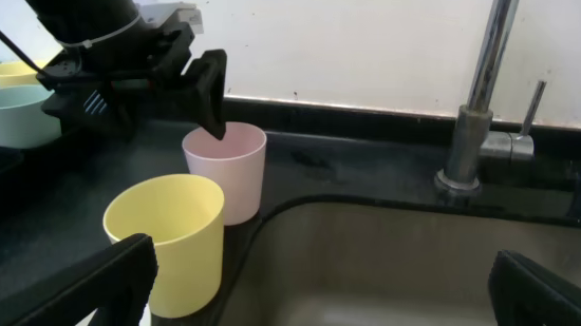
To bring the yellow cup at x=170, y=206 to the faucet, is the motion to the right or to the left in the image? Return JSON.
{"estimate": "right"}

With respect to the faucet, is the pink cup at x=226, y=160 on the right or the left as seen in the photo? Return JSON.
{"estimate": "left"}

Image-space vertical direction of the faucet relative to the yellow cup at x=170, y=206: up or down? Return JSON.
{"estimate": "up"}

